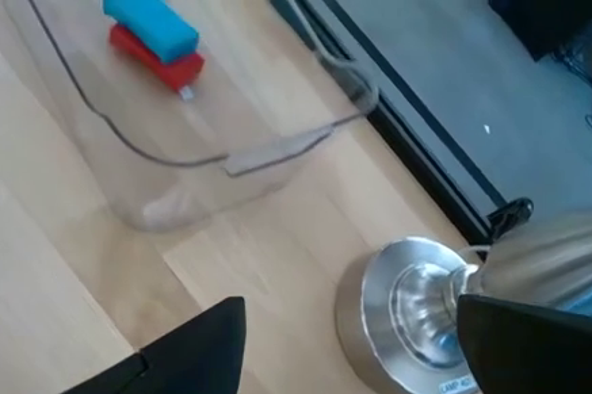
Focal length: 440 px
Would a 40 centimetres advance of the TCP along its approach vector fall short of the red block seen at (176, 73)?
nope

You're trying to reach the red block seen at (176, 73). Move left or right?
left

From the wrist camera's point of view, how high or low is the red block seen at (176, 73) relative to the gripper's aim, in cm?
5.7 up

